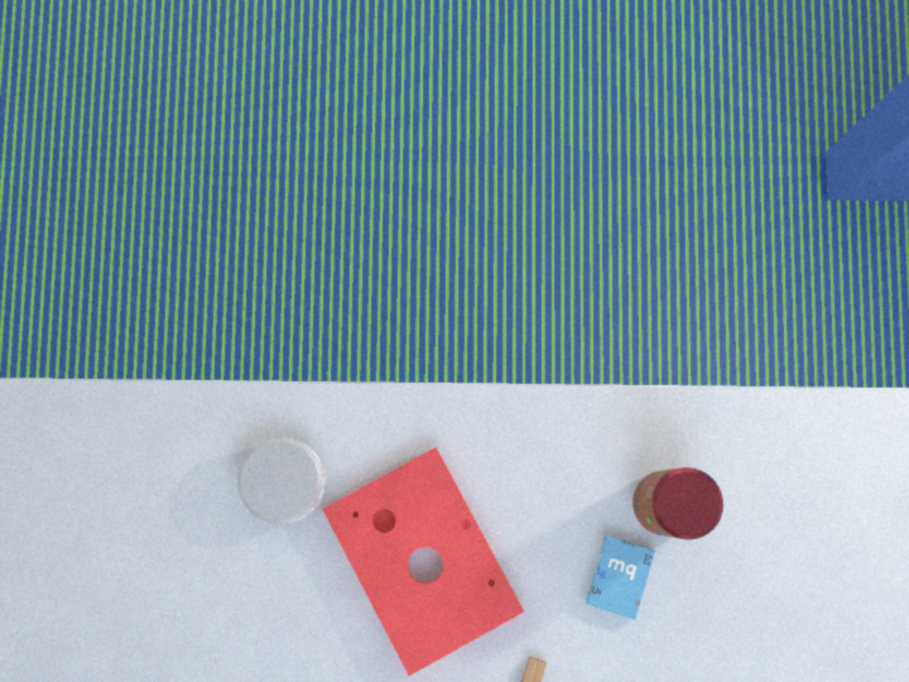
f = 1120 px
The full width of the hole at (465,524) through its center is 10 mm.
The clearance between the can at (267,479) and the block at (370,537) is 7 mm.
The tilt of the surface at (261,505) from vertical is 89°.
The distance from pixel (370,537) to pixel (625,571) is 257 mm.
